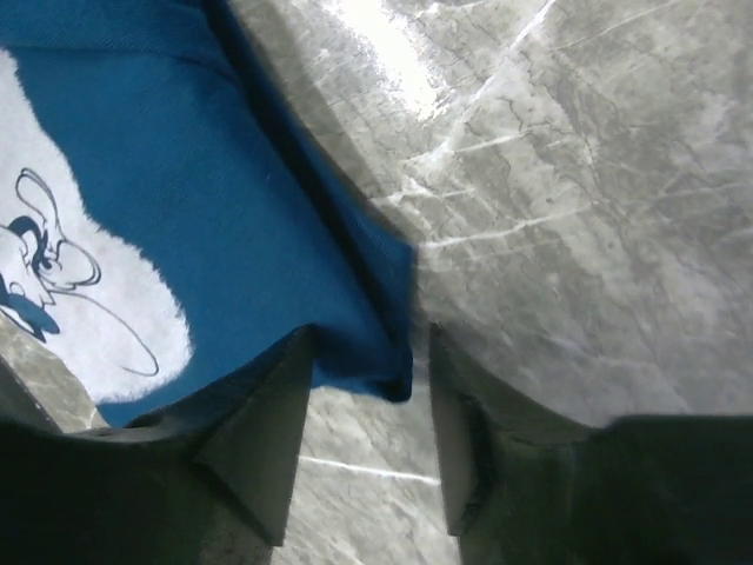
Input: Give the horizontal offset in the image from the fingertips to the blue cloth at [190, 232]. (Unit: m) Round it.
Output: left: 0.06 m
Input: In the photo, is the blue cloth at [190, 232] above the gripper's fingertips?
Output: yes
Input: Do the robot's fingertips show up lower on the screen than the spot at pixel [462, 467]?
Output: no
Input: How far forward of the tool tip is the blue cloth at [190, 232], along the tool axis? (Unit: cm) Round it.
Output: 3 cm
